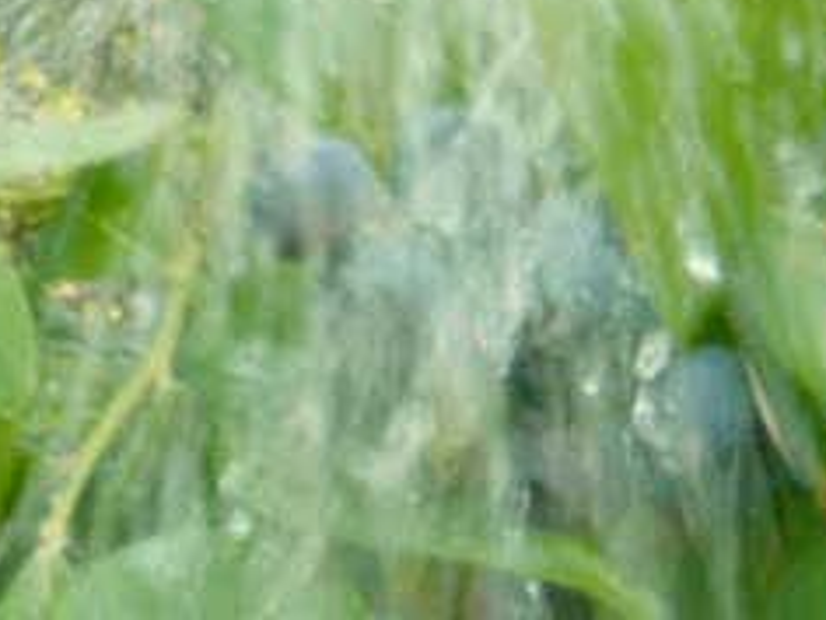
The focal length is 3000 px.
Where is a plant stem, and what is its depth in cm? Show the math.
Position in the image: (120, 408)
Edges: (40, 555), (201, 250)
Apparent size = √((201 − 40)² + (555 − 250)²) = 345 px
Physical size ≈ 3.6 cm
Depth = focal length × physical size / apparent size = 3000 × 3.6 / 345 = 31.3 cm
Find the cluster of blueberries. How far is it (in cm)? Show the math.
Position in the image: (565, 327)
Edges: (292, 141), (743, 495)
Apparent size = √((743 − 292)² + (495 − 141)²) = 573 px
Physical size ≈ 5.6 cm
Depth = focal length × physical size / apparent size = 3000 × 5.6 / 573 = 29.3 cm
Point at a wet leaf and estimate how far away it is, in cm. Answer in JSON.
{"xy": [40, 148], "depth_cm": 31.7}
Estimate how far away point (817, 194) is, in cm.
27.2
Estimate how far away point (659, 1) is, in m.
0.26
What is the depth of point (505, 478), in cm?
29.5
